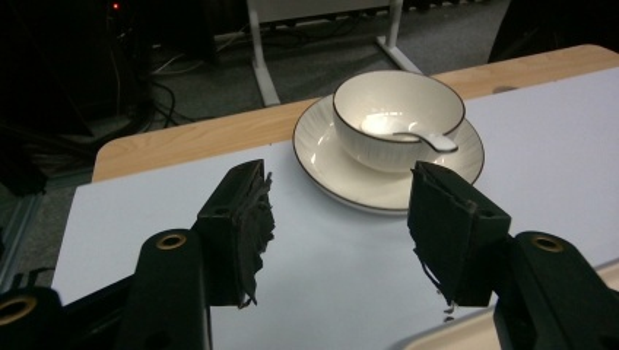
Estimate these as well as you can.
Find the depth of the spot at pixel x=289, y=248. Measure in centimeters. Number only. 26.5
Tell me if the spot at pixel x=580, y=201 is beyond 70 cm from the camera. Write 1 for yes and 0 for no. 0
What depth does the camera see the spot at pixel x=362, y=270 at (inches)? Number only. 9.8
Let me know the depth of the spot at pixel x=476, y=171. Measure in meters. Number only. 0.278
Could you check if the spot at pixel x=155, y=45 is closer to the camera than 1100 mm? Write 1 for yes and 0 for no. 0
